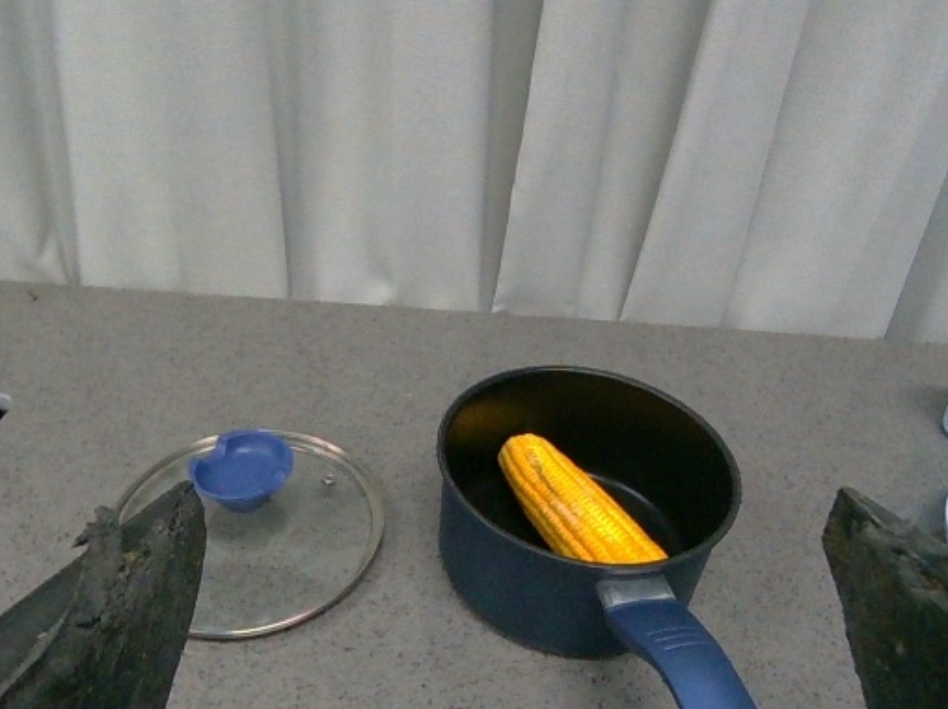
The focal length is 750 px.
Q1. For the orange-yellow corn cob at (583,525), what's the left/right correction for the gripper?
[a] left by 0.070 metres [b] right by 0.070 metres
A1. [b]

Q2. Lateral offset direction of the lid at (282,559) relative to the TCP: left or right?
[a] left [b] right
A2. [a]

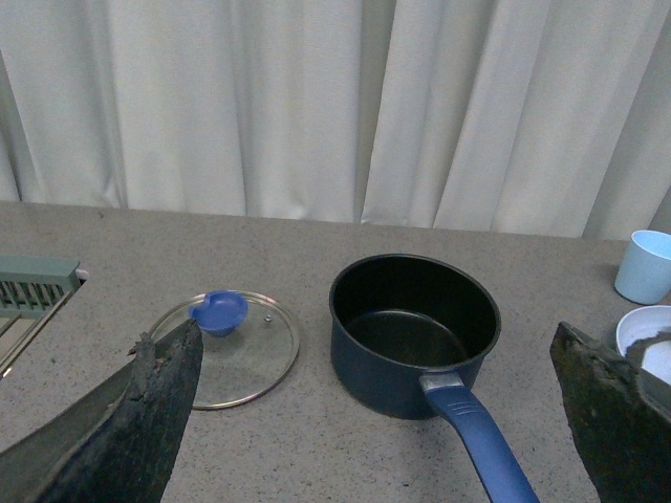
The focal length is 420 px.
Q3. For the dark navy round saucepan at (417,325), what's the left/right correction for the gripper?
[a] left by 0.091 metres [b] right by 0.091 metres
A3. [b]

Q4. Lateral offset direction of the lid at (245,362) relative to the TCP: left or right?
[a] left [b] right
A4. [a]

